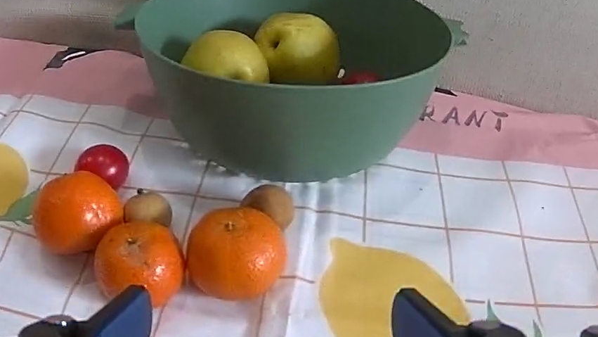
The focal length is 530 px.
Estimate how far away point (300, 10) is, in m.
0.402
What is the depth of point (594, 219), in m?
0.300
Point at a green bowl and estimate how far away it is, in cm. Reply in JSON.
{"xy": [296, 115], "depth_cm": 25.2}
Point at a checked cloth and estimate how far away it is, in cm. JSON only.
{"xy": [562, 259], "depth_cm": 27.8}
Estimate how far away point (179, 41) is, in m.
0.363
